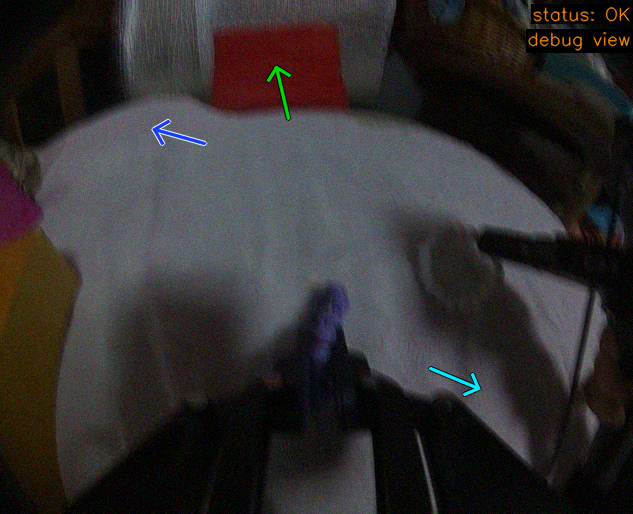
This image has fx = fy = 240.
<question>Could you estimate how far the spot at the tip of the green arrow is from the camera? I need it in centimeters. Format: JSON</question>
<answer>{"estimate_cm": 50.2}</answer>
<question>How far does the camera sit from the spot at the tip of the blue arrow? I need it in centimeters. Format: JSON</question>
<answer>{"estimate_cm": 30.5}</answer>
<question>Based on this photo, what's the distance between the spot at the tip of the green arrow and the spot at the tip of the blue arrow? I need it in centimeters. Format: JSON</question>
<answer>{"estimate_cm": 42.2}</answer>
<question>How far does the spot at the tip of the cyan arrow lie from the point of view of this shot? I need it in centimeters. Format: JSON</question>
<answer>{"estimate_cm": 11.5}</answer>
